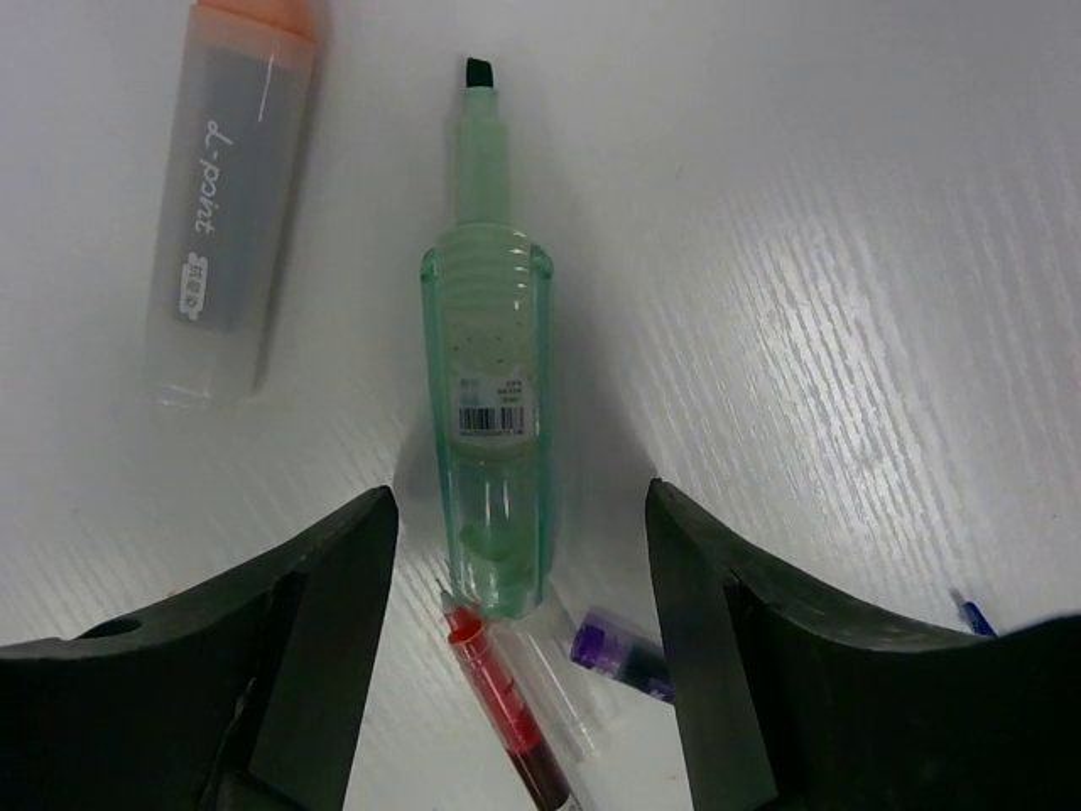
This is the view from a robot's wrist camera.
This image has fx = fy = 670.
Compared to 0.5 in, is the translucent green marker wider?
yep
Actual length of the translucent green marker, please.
About 4.6 in, I think.
